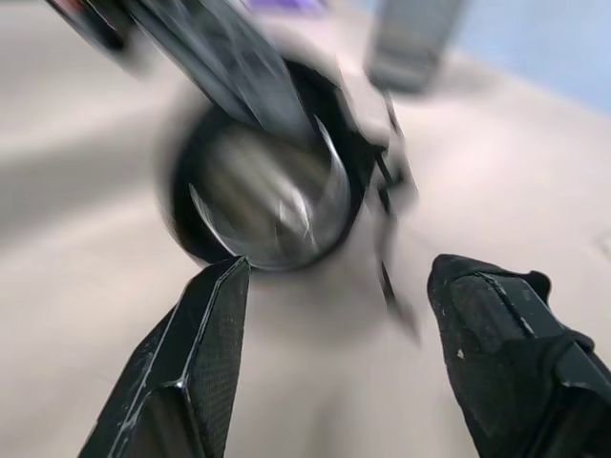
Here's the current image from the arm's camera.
The depth of the point at (293,180) is 14.4 centimetres.
Between the point at (337,171) and the point at (542,318), the nearer to the camera turns out to be the point at (542,318).
The depth at the point at (468,304) is 7.6 centimetres.
Comparing the point at (158,18) and the point at (558,326), the smaller distance from the camera belongs to the point at (558,326).
Seen from the camera, the point at (516,315) lies at a depth of 6.4 centimetres.
The vector from the point at (293,180) to the point at (468,304) has a length of 8.5 centimetres.
